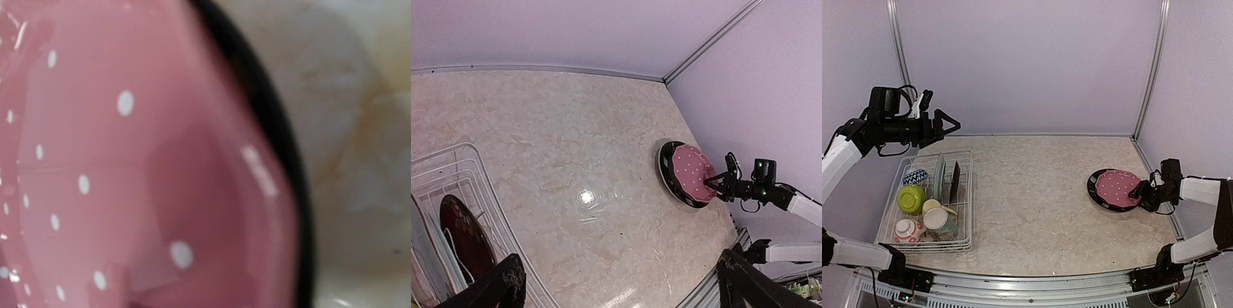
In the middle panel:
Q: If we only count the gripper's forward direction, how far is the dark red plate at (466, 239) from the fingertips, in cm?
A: Around 10.8cm to go.
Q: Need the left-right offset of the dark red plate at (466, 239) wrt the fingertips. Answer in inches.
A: 8.0in to the left, approximately.
